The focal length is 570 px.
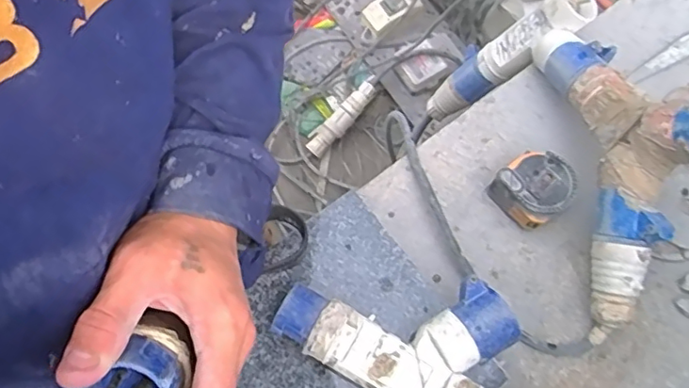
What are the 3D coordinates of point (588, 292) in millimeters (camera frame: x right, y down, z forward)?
(233, 94, 544)

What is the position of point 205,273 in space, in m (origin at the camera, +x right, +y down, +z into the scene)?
(-0.067, 0.038, 0.273)

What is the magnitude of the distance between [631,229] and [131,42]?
1.426ft

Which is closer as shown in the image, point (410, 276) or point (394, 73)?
point (410, 276)

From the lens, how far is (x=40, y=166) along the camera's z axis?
0.214m

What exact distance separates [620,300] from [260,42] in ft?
1.253

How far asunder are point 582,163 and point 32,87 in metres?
0.520

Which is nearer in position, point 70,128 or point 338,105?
point 70,128

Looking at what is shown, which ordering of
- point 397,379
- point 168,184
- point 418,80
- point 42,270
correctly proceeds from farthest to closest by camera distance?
point 418,80
point 397,379
point 168,184
point 42,270

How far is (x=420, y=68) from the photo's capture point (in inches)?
52.11

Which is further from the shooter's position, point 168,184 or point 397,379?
point 397,379

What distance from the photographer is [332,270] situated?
1.693 ft

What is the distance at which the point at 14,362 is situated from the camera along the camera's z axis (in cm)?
25.0

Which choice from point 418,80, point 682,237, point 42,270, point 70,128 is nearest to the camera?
point 70,128

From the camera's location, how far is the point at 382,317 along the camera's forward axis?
501 millimetres

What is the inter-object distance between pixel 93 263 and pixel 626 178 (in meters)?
0.433

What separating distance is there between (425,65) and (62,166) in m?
1.175

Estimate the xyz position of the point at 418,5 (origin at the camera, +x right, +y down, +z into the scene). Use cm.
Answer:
(17.7, -45.2, 136.6)

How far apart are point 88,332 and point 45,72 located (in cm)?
11.5

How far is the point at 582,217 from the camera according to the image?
56.5cm

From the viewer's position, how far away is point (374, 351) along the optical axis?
455mm

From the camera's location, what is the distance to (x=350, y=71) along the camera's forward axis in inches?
55.18

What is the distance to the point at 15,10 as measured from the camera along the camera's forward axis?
17.3cm
